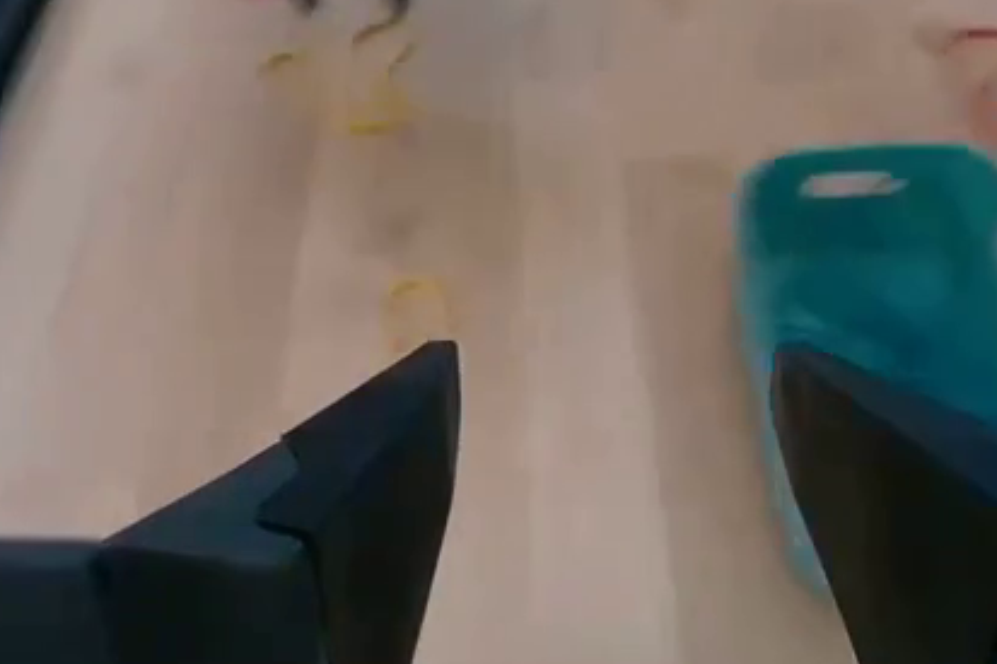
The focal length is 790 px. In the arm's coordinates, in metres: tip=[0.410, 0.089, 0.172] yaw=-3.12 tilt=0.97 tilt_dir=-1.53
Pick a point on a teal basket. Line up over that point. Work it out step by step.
Teal basket: pixel (877, 281)
Going straight down, the gripper lands at: (600, 625)
Offset right in the image ≈ 0.116 m
Offset up in the image ≈ 0.125 m
Image right, in the arm's axes = (cos(yaw), sin(yaw)) = (cos(-3.12), sin(-3.12)) = (-1.000, -0.022)
Image up, in the arm's axes = (-sin(yaw), cos(yaw)) = (0.022, -1.000)
Move = offset right × image right + offset up × image up = 0.116 × (-1.000, -0.022) + 0.125 × (0.022, -1.000) = (-0.113, -0.128) m
New position = tip + move = (0.410, 0.089) + (-0.113, -0.128) = (0.297, -0.039) m
Length of the move = √((-0.113)² + (-0.128)²) = 0.171 m
Lined up already (within 0.02 m)? 0.171 ≥ 0.02, so no
